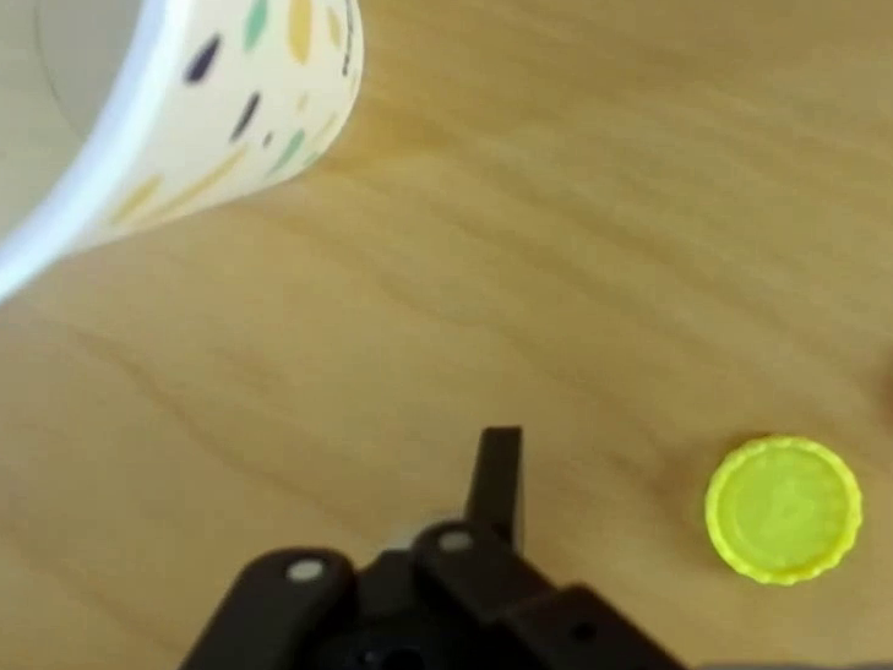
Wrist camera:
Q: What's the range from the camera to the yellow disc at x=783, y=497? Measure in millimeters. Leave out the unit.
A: 190
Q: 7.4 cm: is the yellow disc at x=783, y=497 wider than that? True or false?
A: false
